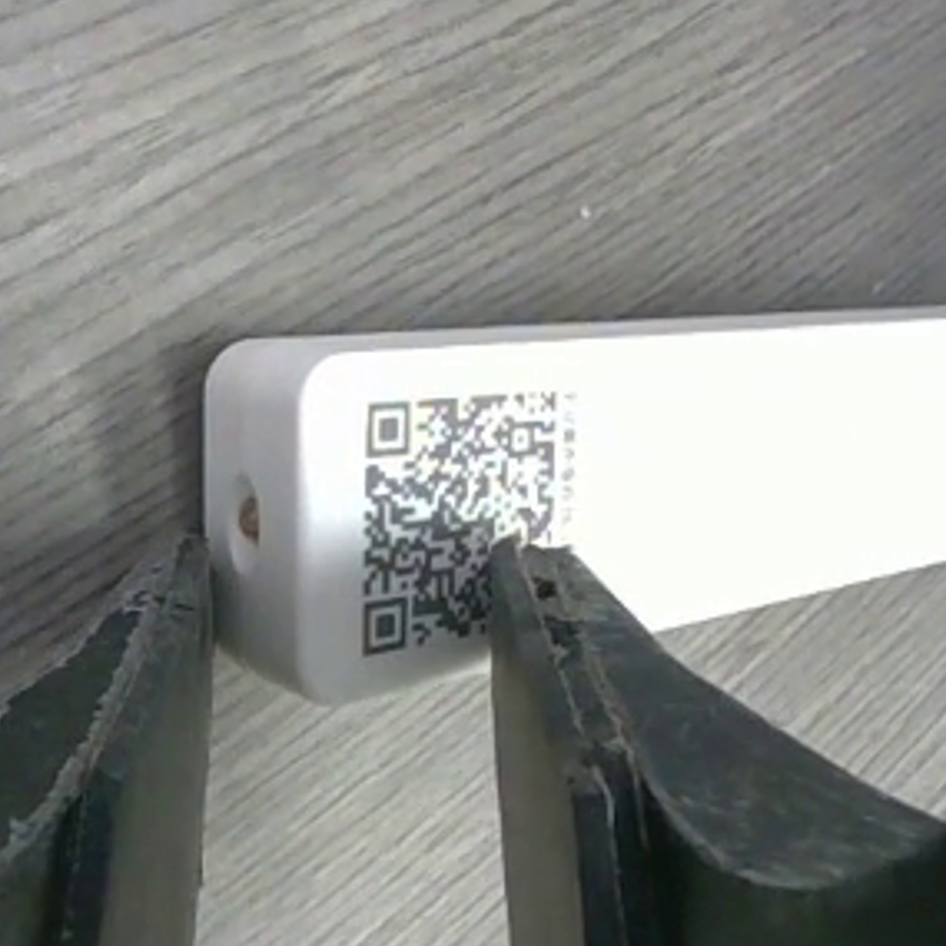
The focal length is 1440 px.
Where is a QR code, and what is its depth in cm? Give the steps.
Position in the image: (469, 456)
Edges: (468, 399), (468, 635)
Size in the image = 635 - 399 = 236 px
Actual size ≈ 2.5 cm
Distance = focal length × actual size / size in the image = 1440 × 2.5 / 236 = 15.3 cm
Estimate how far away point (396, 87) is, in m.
0.17
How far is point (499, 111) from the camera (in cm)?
17.4
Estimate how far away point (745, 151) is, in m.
0.20
